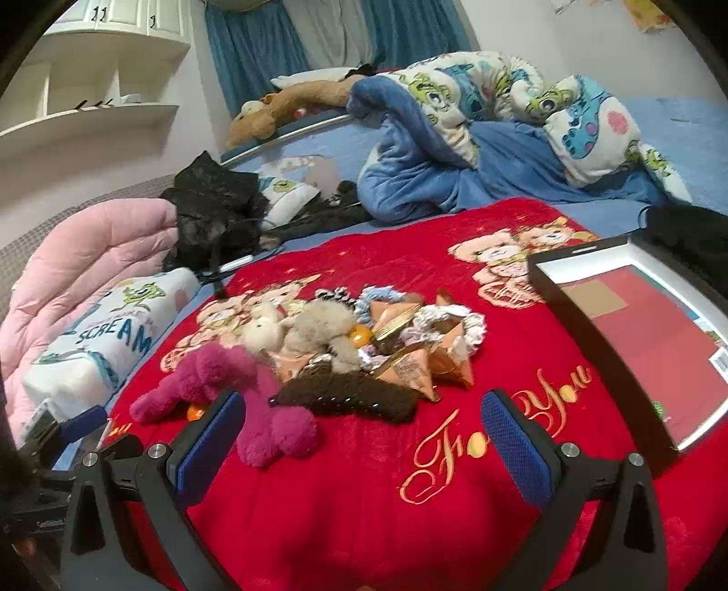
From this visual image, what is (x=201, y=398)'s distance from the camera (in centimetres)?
23.9

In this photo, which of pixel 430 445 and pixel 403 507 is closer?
pixel 403 507

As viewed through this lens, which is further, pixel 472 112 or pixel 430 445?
pixel 472 112

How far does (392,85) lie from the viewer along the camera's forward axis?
652mm

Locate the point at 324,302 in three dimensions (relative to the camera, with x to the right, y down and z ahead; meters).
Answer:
(-0.043, -0.006, 0.311)

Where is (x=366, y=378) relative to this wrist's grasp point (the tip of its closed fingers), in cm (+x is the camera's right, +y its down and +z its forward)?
(0.3, 2.3, 10.4)

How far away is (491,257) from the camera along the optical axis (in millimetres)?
445

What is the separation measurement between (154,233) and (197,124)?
0.816 m

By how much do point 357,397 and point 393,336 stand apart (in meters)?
0.085

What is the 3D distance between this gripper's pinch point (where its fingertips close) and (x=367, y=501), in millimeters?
107

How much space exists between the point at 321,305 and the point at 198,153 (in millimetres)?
1601

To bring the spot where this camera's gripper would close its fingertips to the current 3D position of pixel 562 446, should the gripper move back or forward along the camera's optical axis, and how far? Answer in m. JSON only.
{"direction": "back", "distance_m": 0.068}

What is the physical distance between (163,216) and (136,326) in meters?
0.689

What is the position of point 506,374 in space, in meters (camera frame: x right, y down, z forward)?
(0.130, 0.060, 0.223)

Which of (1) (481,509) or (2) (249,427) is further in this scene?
(2) (249,427)

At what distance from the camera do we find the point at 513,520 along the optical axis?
11.6cm

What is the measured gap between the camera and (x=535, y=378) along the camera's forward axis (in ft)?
0.671

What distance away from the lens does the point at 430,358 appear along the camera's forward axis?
9.02 inches

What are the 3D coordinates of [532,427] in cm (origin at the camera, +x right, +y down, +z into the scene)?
(5.5, 3.9, 7.3)

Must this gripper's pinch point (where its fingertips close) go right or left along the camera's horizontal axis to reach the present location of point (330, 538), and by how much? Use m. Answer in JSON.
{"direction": "left", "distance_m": 0.023}

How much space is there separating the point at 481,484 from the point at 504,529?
39mm

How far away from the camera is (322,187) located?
129.8cm

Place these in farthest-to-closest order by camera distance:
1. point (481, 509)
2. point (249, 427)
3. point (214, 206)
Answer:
1. point (214, 206)
2. point (249, 427)
3. point (481, 509)

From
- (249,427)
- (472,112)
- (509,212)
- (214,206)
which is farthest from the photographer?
(214,206)

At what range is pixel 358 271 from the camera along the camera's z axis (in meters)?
0.557

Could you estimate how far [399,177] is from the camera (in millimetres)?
804

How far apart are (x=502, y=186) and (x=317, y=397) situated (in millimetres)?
805
